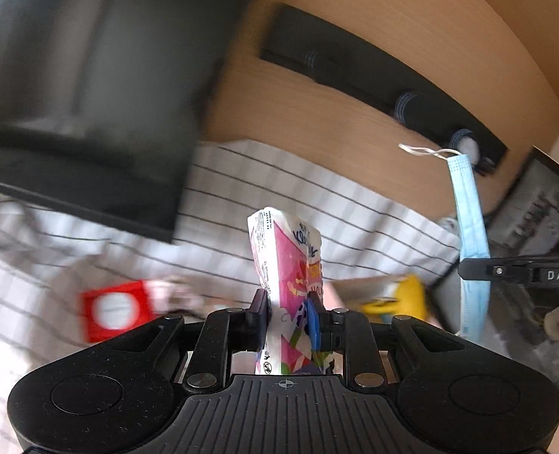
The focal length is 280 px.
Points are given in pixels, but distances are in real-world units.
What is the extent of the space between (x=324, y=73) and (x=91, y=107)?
28.1cm

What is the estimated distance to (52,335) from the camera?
221mm

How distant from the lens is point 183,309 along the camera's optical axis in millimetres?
335

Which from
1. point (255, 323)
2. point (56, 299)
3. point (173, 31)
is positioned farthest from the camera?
point (56, 299)

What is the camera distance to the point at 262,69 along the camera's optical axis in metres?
0.332

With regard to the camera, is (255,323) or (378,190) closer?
(255,323)

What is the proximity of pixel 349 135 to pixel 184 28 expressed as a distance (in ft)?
0.926

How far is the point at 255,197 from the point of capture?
419mm

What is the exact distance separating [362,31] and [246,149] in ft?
0.786

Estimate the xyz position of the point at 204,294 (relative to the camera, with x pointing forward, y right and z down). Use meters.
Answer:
(0.376, -0.104, 0.094)

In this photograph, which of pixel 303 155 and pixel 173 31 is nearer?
pixel 173 31

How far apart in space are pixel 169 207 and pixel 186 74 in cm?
13.9

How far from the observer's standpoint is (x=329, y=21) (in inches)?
11.59

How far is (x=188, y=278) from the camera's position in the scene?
14.75 inches

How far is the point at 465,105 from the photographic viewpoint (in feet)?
1.258

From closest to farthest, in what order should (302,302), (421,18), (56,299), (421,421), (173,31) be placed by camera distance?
(421,421) → (302,302) → (173,31) → (56,299) → (421,18)

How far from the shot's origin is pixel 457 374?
0.176 ft

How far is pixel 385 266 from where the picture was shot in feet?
1.762

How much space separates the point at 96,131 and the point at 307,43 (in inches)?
10.56

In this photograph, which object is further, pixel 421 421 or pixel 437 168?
pixel 437 168

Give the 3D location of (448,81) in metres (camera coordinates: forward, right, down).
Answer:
(0.361, 0.278, -0.240)

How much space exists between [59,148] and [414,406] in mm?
348

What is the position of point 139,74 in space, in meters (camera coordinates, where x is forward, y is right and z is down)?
(0.213, -0.131, -0.142)
